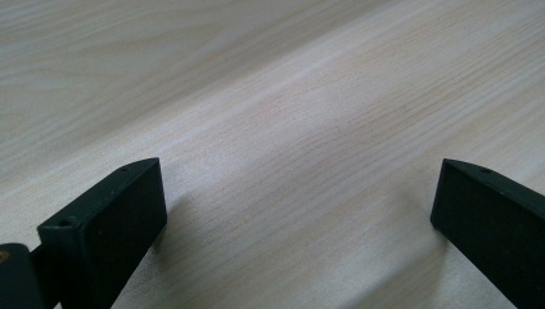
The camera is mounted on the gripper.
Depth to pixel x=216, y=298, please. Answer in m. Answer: 0.122 metres
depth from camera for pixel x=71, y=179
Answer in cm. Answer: 14.6 centimetres
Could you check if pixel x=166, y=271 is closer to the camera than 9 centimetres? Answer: no
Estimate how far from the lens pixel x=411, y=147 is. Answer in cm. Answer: 15.8 centimetres
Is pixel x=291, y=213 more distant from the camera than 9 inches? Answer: no
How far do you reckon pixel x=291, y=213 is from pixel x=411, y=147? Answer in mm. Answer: 80 millimetres
